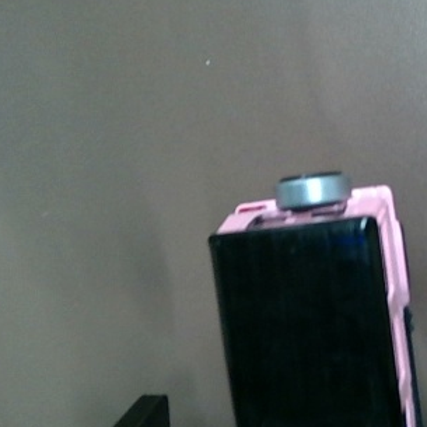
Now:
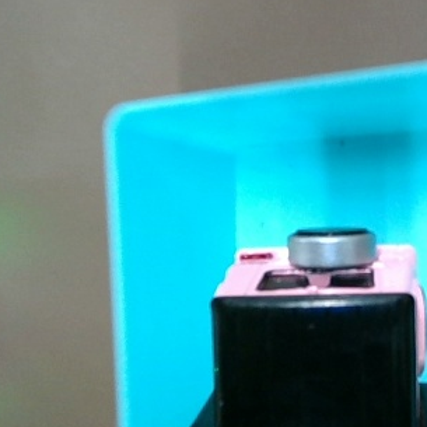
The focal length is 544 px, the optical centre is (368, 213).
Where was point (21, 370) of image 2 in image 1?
out of view
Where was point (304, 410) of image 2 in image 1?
moved
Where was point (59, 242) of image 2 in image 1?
out of view
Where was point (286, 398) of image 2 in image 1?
moved
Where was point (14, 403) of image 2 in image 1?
out of view
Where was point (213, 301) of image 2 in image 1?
moved
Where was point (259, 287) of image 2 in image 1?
moved
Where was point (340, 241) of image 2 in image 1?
moved
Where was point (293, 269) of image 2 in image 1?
moved
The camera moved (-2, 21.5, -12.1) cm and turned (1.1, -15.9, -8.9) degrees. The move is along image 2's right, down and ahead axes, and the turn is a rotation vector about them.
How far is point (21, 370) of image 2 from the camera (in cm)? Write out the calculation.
In image 1: out of view, so can't triangulate
Depth by eye ≈ 39.6 cm
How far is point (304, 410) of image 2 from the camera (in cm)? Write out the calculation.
In image 1: it moved, so can't triangulate
Depth by eye ≈ 11.9 cm
